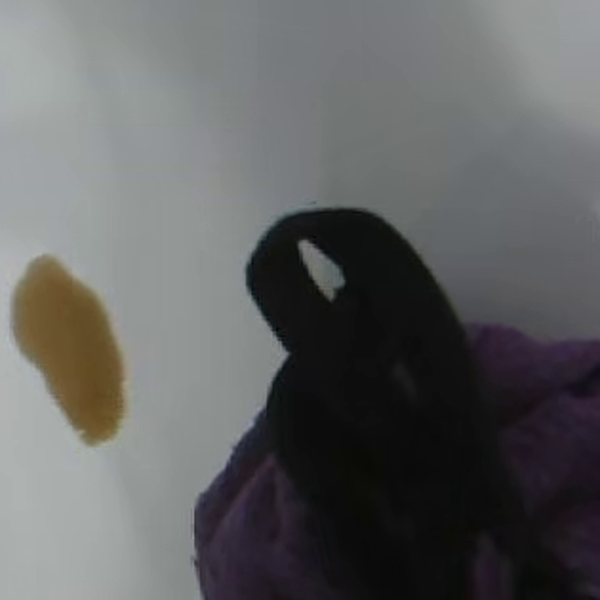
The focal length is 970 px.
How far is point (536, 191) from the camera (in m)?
0.18
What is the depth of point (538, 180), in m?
0.18
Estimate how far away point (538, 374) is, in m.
0.14
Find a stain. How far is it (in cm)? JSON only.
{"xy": [60, 317], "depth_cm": 22.8}
